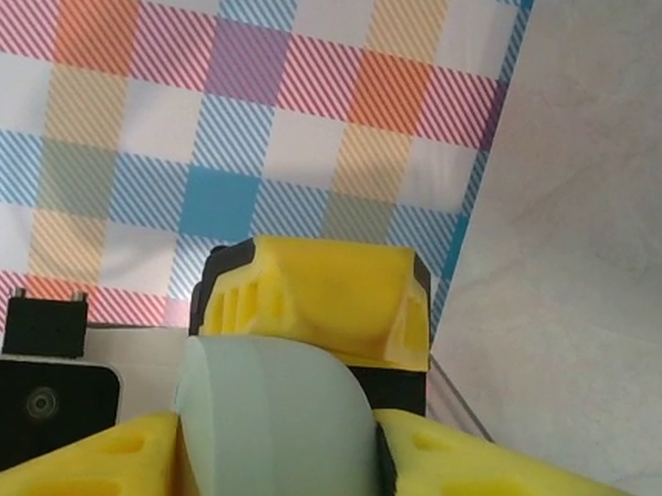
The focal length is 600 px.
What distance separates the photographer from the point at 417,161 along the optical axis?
764 millimetres

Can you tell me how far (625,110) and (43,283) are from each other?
2.139ft

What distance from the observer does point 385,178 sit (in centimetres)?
76.1

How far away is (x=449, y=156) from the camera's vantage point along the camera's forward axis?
2.526ft

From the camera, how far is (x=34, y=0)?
0.623 meters

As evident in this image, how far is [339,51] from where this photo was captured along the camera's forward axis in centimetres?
70.3

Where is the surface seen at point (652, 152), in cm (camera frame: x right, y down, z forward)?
(24.0, -7.3, 47.3)

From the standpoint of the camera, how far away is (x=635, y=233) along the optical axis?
47.9cm

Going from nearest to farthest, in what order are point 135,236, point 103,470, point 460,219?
1. point 103,470
2. point 135,236
3. point 460,219

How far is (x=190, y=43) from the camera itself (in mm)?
669

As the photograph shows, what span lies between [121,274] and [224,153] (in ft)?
0.657

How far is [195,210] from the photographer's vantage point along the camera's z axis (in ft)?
2.387

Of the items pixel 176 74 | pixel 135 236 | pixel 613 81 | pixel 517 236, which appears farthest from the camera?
pixel 135 236

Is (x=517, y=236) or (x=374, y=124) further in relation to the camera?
(x=374, y=124)

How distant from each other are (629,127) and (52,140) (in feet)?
1.934

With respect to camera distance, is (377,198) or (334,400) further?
(377,198)

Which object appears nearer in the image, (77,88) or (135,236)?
(77,88)

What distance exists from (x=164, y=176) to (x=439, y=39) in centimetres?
36.8

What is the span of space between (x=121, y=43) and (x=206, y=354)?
657mm

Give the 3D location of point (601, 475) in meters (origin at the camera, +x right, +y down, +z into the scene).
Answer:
(0.198, 0.167, 0.473)

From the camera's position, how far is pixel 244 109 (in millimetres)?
702

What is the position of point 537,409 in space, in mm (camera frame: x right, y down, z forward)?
(180, 142, 559)
